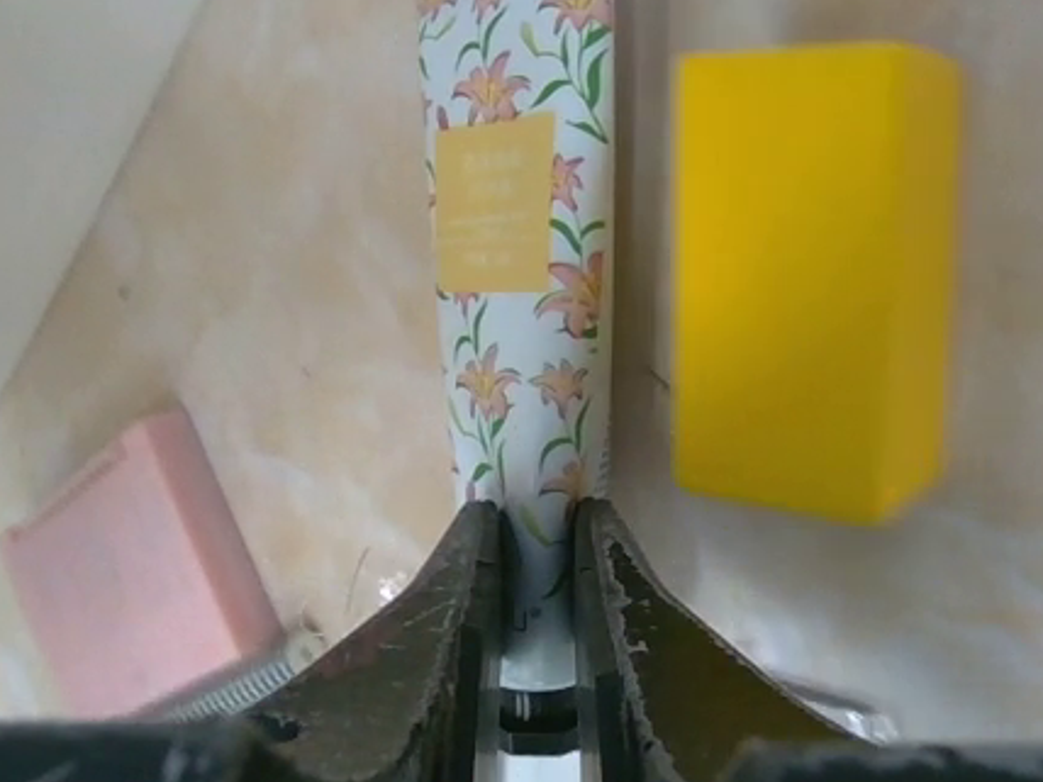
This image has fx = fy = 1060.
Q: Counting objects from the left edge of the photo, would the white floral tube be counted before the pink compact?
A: no
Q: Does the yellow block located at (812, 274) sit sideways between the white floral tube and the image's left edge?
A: no
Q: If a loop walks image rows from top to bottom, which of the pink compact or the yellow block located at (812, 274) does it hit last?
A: the pink compact
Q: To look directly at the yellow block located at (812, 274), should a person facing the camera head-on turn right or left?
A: left
